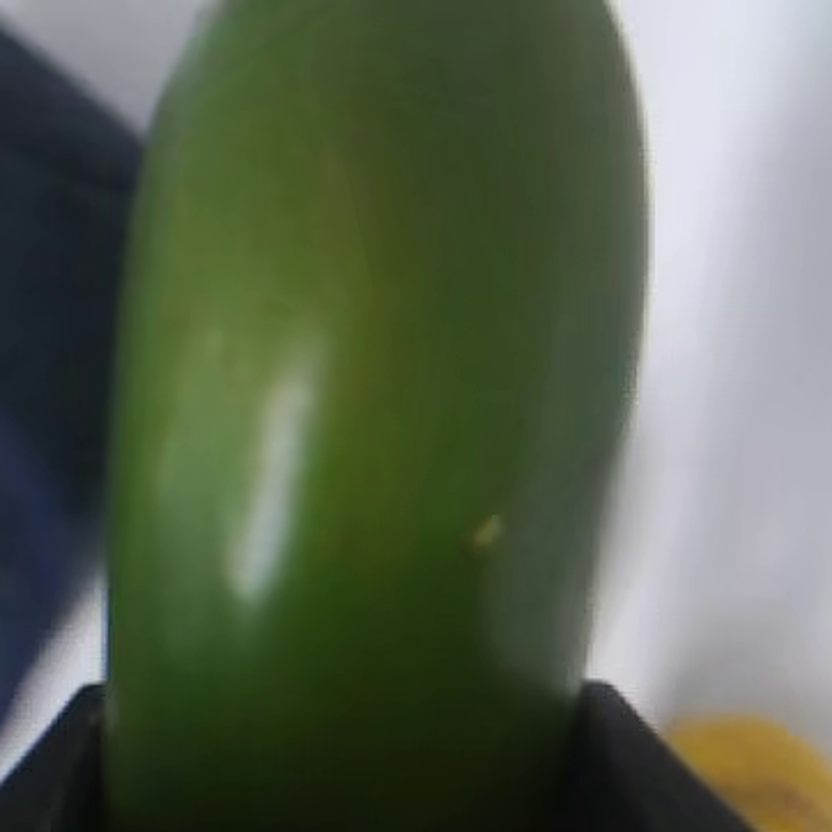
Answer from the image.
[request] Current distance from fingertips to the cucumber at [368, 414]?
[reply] 5.4 centimetres
